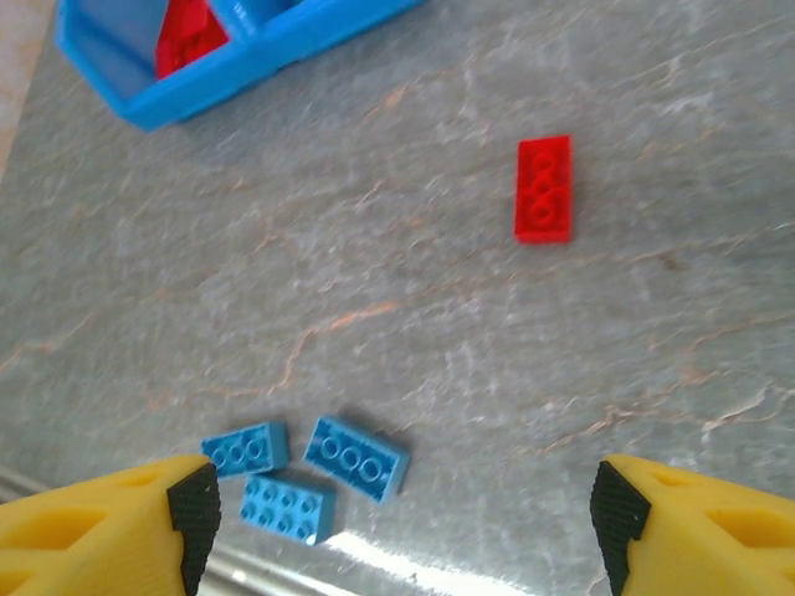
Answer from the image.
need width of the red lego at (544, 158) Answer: 3.2 cm
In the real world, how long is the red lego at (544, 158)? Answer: 6.5 cm
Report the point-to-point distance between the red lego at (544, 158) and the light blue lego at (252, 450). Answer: 27.9 cm
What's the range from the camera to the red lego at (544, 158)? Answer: 30.1 cm
